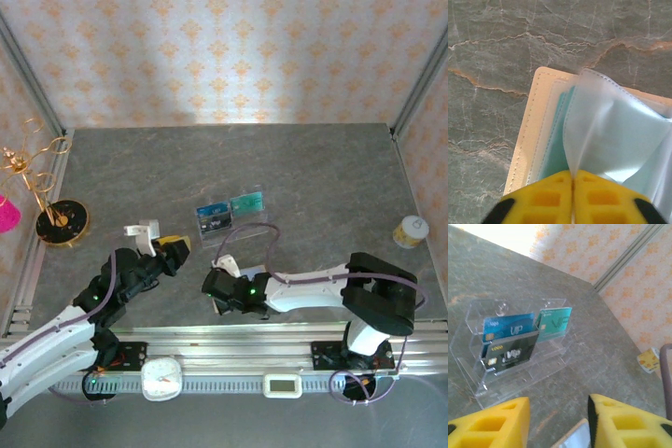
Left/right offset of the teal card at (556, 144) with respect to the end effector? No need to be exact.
Approximately 11 millimetres to the left.
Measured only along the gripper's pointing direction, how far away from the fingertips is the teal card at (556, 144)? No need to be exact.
Roughly 16 millimetres.
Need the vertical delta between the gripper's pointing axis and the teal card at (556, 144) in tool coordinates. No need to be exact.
Shift 10 millimetres up to line up.
